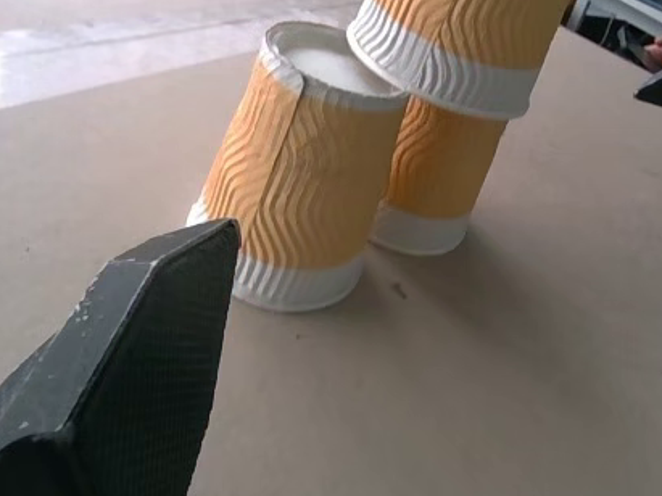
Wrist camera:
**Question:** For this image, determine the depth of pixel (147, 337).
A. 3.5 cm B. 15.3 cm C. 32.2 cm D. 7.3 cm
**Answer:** D

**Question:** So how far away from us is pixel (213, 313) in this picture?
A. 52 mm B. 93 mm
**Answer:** B

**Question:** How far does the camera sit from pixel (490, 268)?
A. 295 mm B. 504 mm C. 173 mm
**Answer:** A

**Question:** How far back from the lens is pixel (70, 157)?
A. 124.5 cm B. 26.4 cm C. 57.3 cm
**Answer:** B

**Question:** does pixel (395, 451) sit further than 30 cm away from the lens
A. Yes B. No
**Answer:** B

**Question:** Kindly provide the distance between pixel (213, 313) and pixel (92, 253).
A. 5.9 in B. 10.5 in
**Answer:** A

